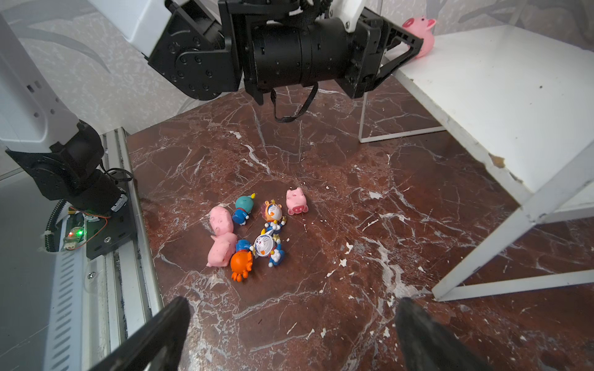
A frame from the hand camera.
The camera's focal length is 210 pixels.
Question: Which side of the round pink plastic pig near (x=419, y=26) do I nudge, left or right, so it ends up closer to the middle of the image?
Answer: right

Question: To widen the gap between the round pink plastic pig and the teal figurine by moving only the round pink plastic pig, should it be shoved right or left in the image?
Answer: right

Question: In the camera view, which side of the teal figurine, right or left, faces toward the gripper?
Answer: right

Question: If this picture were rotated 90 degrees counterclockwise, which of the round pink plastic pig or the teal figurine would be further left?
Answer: the round pink plastic pig

